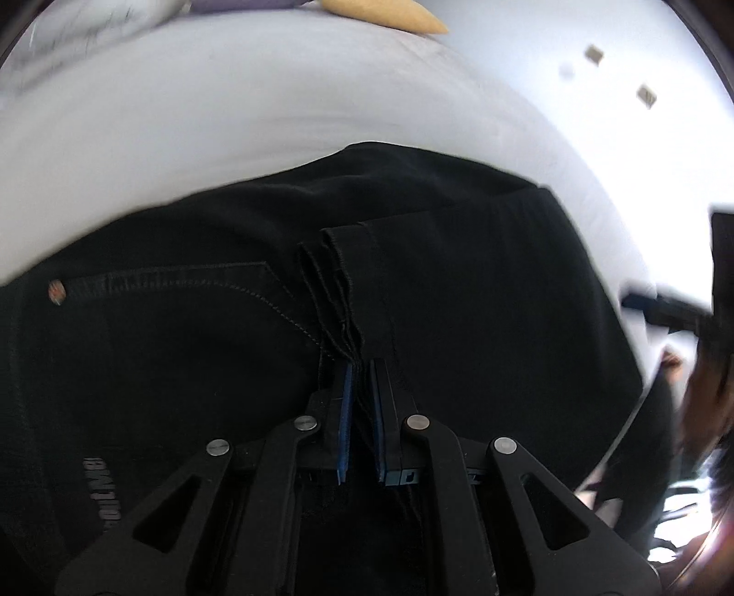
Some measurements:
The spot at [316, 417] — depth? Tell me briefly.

Maybe 8.4 centimetres.

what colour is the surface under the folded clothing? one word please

white

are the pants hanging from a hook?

no, they're lying folded on a surface

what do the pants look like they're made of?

they look like they're made of denim.

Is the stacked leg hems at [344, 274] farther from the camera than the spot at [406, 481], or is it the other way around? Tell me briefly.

It's the stacked leg hems at [344, 274].

